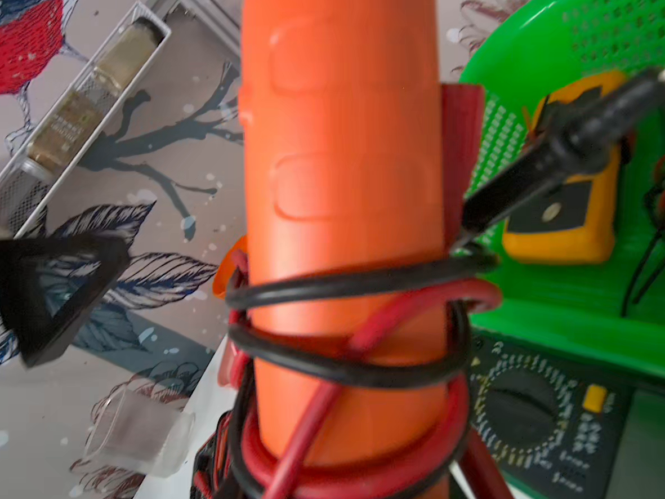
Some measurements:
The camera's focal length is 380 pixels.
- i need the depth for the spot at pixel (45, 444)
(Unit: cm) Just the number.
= 57.9
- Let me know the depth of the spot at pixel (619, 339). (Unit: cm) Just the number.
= 15.0
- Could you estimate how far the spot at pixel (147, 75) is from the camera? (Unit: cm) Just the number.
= 62.6
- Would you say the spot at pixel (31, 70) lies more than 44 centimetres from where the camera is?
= yes
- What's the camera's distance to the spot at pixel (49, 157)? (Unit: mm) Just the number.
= 477
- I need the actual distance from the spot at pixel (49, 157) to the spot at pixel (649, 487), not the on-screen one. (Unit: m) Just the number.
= 0.622
